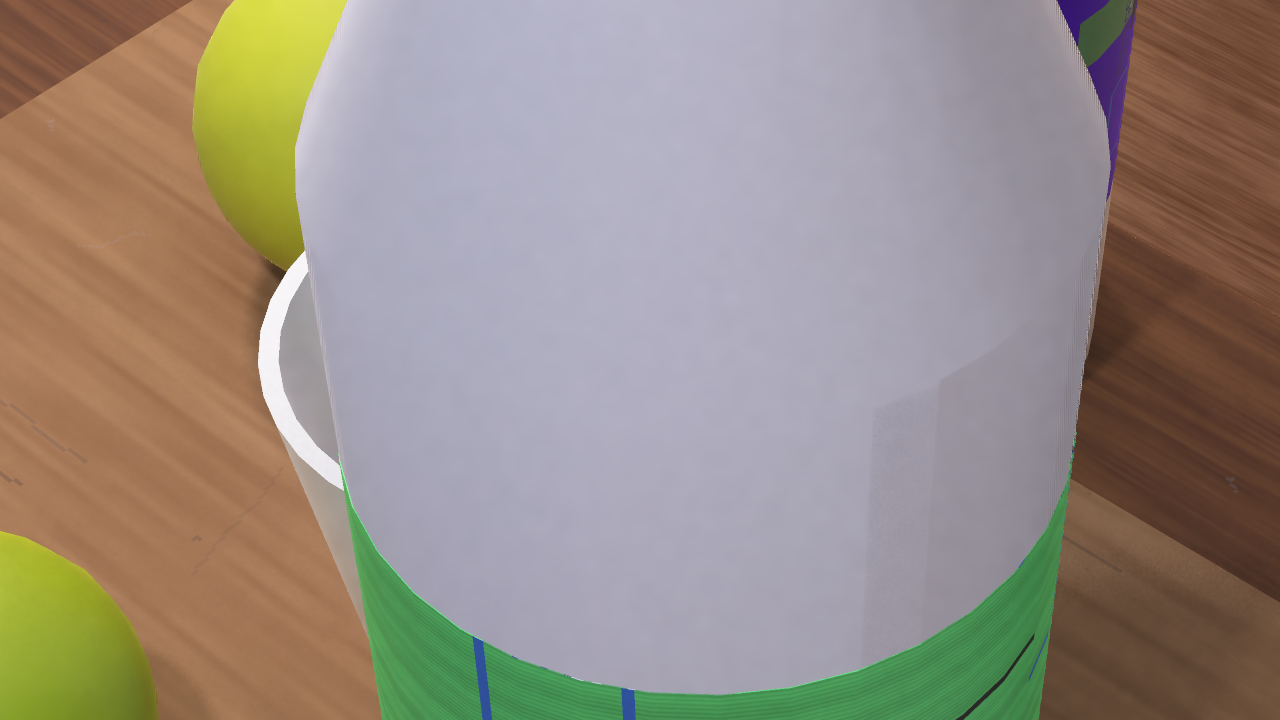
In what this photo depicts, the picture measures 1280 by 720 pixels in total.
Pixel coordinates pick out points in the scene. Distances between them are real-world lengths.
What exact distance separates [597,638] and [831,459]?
3.2 centimetres

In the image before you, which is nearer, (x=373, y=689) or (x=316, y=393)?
(x=316, y=393)

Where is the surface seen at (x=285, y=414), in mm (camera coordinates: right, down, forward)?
(-51, 8, 370)

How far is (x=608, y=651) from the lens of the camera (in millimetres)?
238

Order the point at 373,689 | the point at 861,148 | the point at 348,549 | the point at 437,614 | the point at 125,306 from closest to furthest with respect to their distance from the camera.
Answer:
the point at 861,148 → the point at 437,614 → the point at 348,549 → the point at 373,689 → the point at 125,306

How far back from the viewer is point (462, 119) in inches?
8.37

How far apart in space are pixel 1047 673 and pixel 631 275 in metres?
0.236

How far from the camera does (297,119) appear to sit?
45.5cm

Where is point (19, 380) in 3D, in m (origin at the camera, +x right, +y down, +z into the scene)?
(-0.116, 0.004, 0.484)

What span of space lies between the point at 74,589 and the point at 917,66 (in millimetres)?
213

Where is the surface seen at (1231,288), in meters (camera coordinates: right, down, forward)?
(0.203, -0.025, 0.889)

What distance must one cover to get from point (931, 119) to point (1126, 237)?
300 millimetres

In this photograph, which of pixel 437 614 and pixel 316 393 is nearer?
pixel 437 614

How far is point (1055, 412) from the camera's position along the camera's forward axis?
24.0cm

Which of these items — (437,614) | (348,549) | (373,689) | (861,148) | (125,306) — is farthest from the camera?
(125,306)

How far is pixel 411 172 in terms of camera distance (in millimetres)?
218

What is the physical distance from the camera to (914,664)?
0.807ft

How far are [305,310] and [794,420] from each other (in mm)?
187

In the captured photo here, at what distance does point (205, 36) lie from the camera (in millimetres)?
555

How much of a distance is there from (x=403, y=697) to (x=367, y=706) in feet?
0.528

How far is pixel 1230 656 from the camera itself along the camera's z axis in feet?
1.410

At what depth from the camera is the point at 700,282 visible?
21.0 centimetres

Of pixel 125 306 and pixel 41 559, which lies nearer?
pixel 41 559
